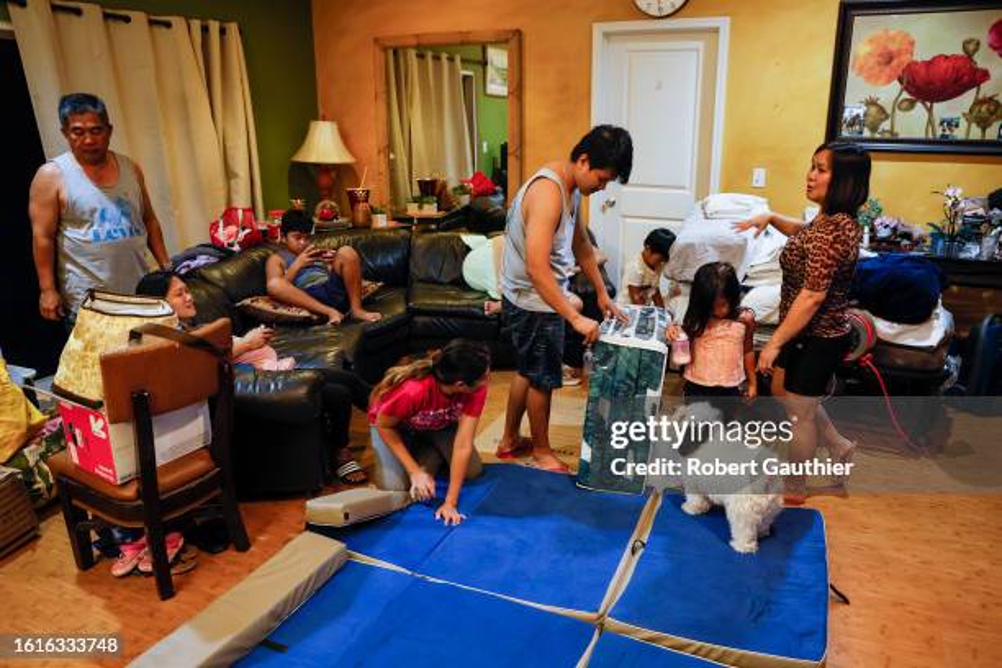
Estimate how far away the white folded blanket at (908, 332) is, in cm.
324.8
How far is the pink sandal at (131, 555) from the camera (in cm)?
242.2
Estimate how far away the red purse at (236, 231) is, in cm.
414.8
